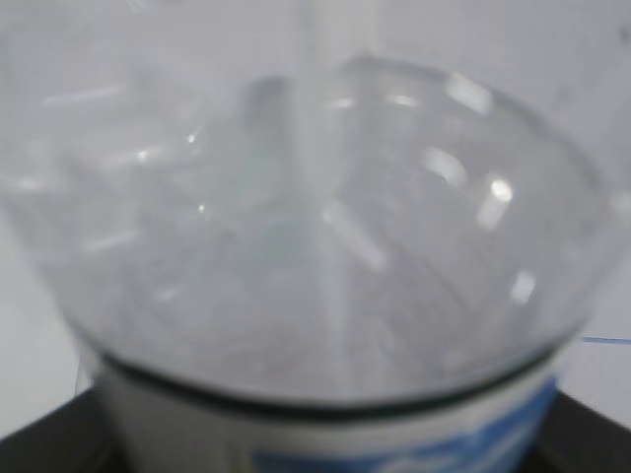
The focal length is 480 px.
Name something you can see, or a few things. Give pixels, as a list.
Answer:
- bottle (316, 217)

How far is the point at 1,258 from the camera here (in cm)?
40.4
